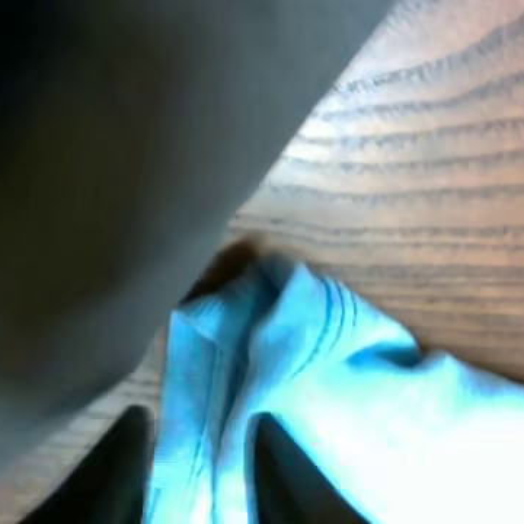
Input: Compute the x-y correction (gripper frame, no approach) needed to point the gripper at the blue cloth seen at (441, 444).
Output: right: 8.0 cm, down: 5.0 cm
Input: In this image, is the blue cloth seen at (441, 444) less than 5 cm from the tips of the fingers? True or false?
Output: false
